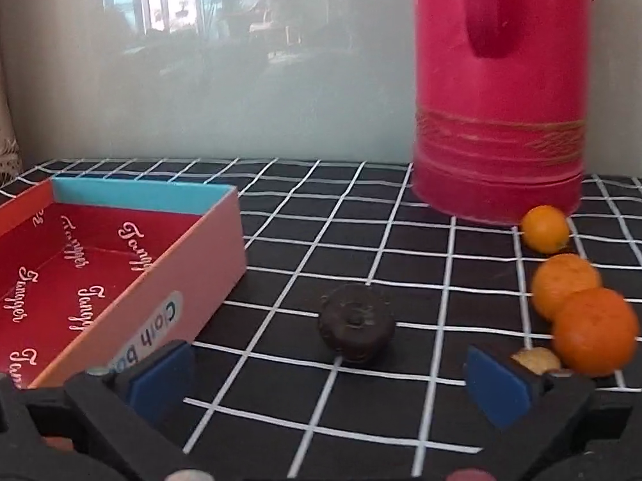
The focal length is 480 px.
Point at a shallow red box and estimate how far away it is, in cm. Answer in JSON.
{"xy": [43, 266], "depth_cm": 30.5}
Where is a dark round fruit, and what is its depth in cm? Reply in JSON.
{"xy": [357, 332], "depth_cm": 21.3}
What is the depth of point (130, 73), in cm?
52.2
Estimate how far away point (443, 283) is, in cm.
27.4
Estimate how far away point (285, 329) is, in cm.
24.5
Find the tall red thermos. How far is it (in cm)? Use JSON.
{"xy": [501, 23], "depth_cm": 26.5}
